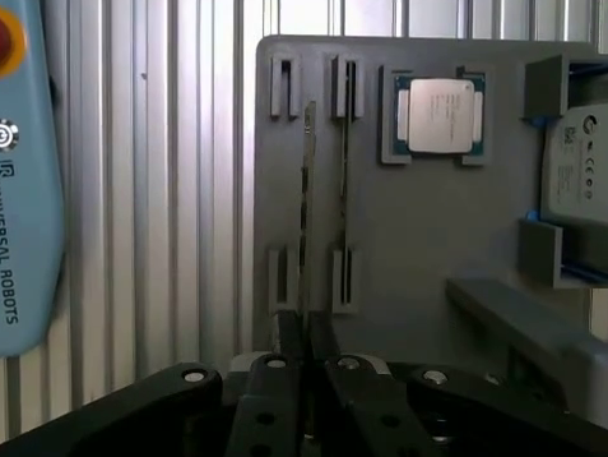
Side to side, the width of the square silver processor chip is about 3.8 centimetres.
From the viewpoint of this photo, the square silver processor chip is 28.6 centimetres away.
